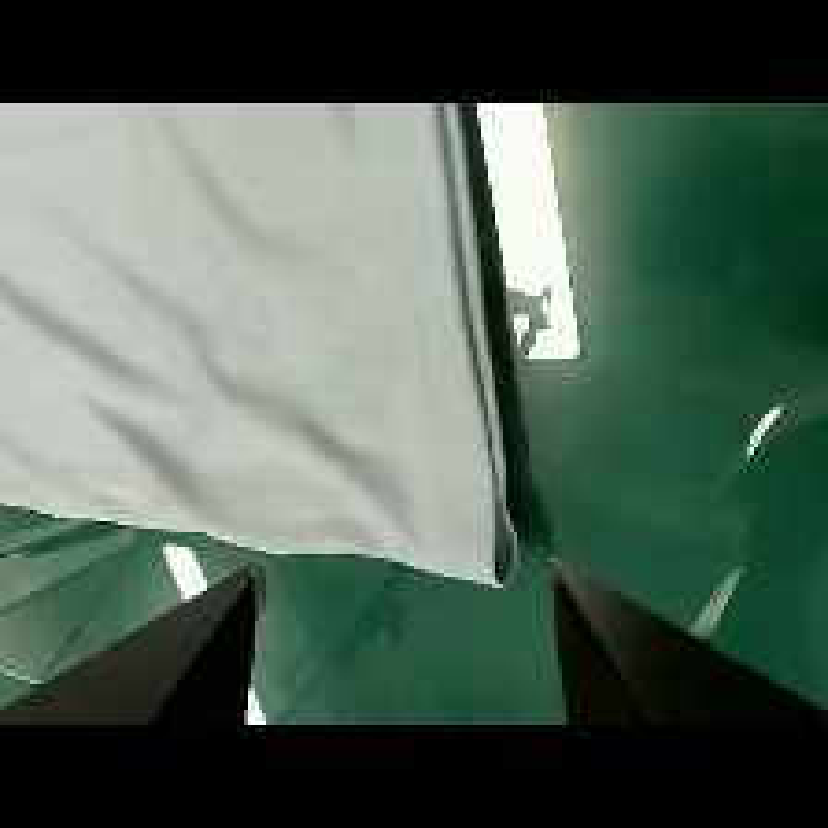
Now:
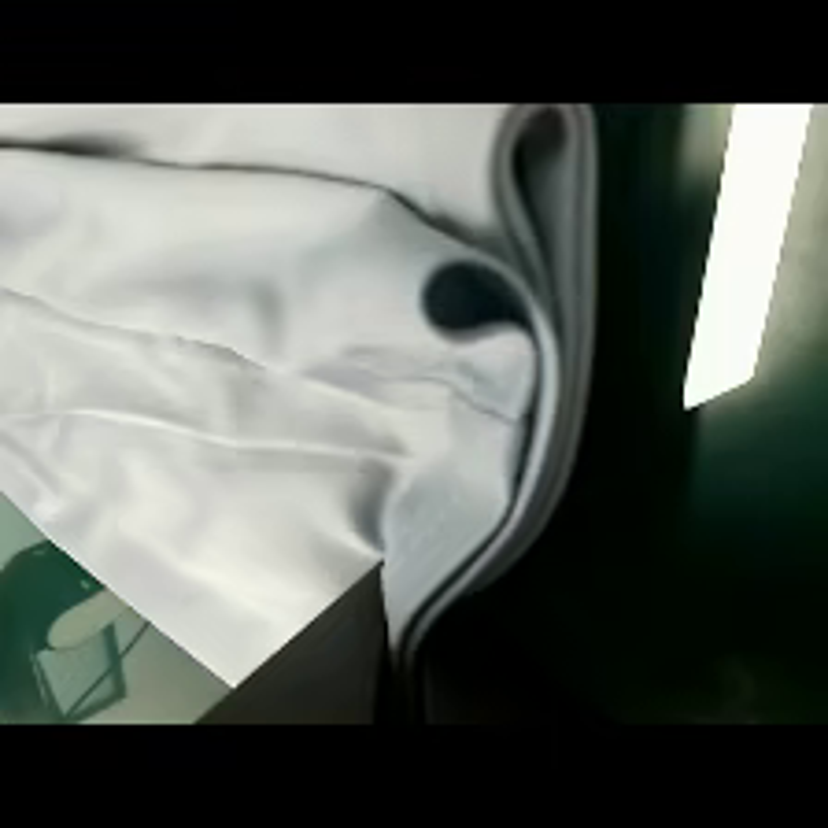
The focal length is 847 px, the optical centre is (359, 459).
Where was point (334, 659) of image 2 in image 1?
on the gripper
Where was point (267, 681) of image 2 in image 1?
on the gripper
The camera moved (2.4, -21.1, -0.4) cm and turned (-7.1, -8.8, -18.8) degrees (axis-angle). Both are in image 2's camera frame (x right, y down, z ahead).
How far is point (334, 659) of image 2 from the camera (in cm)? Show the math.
In image 1: it moves with the camera, so can't triangulate
Depth ~ 12.1 cm
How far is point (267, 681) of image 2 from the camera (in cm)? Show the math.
In image 1: it moves with the camera, so can't triangulate
Depth ~ 11.4 cm
